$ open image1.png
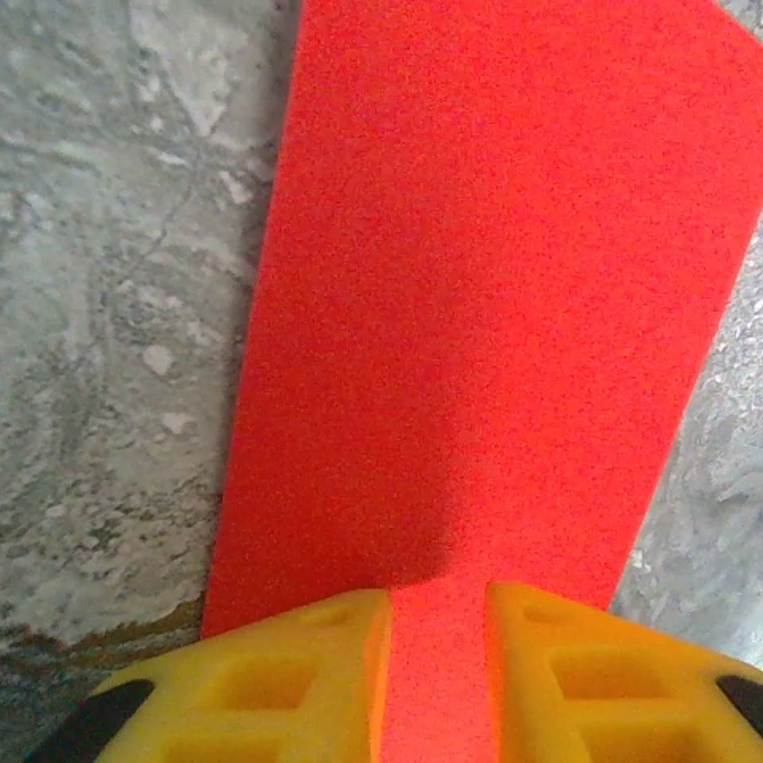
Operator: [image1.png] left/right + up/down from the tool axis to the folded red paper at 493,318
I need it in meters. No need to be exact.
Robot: right 0.01 m, up 0.04 m
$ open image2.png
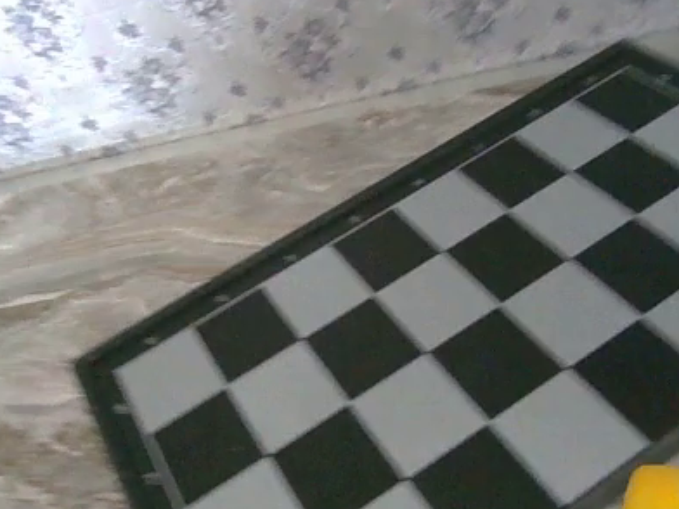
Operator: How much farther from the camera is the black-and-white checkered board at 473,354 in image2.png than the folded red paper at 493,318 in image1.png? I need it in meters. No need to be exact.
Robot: 0.20 m
